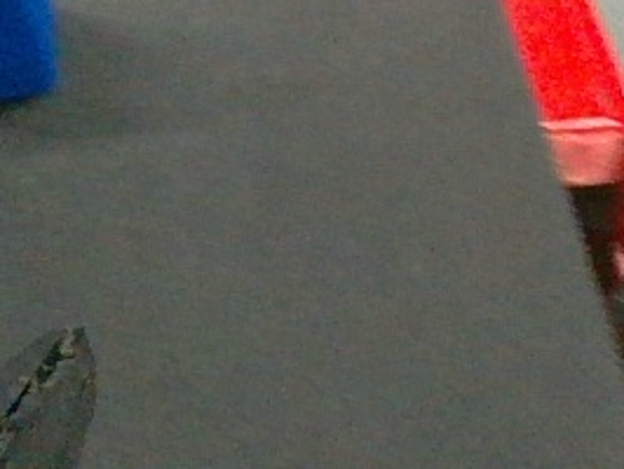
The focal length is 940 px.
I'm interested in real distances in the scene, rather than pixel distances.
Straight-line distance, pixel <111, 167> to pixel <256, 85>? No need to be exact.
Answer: Approximately 60 millimetres
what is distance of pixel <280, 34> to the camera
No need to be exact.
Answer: Approximately 359 millimetres
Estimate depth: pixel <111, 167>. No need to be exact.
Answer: Approximately 325 millimetres
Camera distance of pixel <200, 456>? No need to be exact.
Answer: Approximately 274 millimetres
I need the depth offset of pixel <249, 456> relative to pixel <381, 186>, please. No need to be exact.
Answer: Approximately -46 millimetres
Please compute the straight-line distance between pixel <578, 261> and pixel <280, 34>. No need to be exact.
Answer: Approximately 143 millimetres
